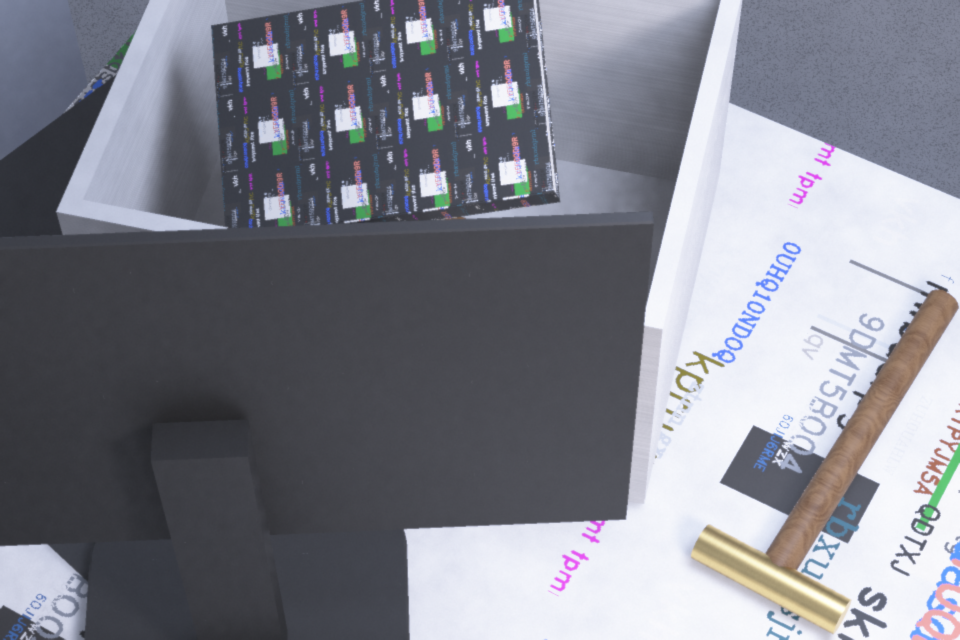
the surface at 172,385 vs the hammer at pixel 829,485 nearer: The surface at 172,385
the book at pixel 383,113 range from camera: 5 ft
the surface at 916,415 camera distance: 5 ft
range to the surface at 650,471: 5 ft
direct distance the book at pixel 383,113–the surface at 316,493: 1 ft
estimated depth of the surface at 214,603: 5 ft
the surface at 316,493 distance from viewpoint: 4 ft
